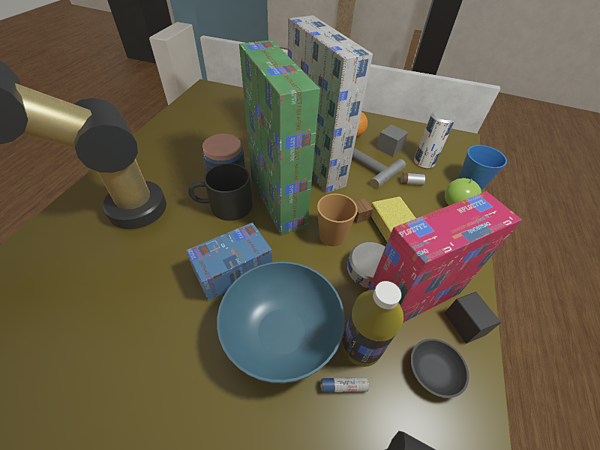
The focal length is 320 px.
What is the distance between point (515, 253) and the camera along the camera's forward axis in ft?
5.697

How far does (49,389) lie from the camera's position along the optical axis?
0.442 metres

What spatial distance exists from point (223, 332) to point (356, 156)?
52.8cm

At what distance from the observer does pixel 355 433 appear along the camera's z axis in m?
0.423

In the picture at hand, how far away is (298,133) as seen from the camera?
47.5 cm

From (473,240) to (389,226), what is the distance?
0.742 ft

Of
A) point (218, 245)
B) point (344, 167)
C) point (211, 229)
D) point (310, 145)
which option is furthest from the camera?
point (344, 167)

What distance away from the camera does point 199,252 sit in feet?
1.737

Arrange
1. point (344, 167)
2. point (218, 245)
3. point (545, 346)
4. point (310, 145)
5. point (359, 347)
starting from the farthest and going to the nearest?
point (545, 346) > point (344, 167) > point (218, 245) > point (310, 145) > point (359, 347)

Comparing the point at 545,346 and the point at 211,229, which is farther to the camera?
the point at 545,346

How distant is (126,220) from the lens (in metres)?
0.609

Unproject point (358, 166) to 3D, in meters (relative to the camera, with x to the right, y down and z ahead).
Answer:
(0.145, -0.145, 0.794)

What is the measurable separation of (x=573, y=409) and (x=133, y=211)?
5.537 ft

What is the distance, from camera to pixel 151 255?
1.952ft

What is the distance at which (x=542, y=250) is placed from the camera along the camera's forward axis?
1.758 metres

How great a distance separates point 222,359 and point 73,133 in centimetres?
40.6

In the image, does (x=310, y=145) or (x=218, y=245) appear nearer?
(x=310, y=145)

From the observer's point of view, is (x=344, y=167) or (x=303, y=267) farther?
(x=344, y=167)

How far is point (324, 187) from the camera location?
720mm

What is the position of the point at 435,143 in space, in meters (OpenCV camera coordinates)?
(0.314, -0.189, 0.741)

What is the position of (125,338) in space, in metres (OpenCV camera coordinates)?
(-0.269, 0.175, 0.492)

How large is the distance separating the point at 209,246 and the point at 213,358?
176mm

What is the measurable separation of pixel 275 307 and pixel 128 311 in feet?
0.785
